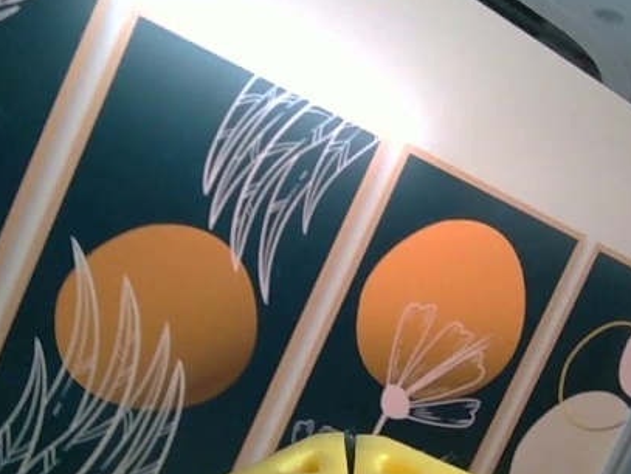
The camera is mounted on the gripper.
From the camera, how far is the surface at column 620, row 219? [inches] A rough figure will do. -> ~35in
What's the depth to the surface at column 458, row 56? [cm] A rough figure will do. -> ~76cm
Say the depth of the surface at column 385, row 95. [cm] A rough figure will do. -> ~74cm
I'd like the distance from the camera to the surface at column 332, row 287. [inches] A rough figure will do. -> ~30in
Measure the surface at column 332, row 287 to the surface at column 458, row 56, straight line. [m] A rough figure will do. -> ~0.33m
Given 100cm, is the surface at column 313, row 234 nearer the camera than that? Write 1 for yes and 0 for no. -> 1
